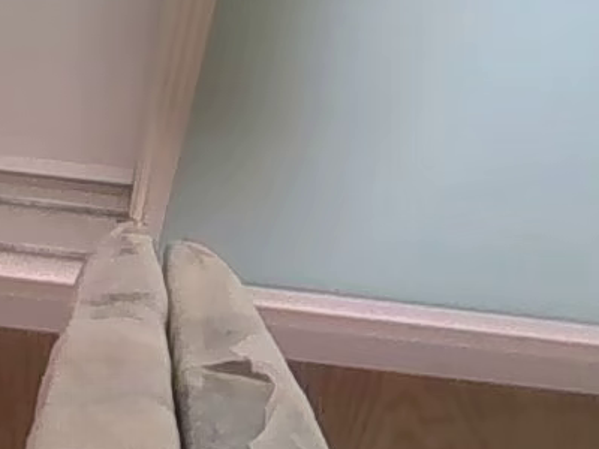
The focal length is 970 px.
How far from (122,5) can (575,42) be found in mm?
432

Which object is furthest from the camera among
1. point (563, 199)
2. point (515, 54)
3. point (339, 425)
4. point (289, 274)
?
point (339, 425)

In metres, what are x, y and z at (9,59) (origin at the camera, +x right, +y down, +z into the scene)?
(-0.234, -0.136, 0.765)

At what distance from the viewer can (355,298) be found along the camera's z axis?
28.49 inches

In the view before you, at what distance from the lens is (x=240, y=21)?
1.538 feet

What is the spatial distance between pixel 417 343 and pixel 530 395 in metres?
0.131

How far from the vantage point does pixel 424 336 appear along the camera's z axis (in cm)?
76.9

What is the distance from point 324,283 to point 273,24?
0.886 ft

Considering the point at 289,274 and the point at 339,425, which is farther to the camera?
the point at 339,425

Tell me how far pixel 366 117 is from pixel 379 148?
0.031 meters

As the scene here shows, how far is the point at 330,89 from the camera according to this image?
1.694 ft

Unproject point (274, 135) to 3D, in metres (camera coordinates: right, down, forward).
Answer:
(-0.016, -0.048, 0.548)

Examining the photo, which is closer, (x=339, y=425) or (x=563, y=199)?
(x=563, y=199)

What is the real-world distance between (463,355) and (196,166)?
1.064ft

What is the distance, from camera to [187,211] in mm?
613

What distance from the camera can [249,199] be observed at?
60.5 cm

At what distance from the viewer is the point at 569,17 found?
1.580ft

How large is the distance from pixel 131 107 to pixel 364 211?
9.53 inches

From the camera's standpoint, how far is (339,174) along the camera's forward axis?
58.2 centimetres

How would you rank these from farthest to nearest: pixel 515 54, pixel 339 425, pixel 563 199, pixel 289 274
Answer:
pixel 339 425, pixel 289 274, pixel 563 199, pixel 515 54

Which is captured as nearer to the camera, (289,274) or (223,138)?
(223,138)

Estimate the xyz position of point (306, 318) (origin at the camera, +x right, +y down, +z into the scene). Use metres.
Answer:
(0.002, 0.071, 0.744)

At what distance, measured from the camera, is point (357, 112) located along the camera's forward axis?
1.746 feet
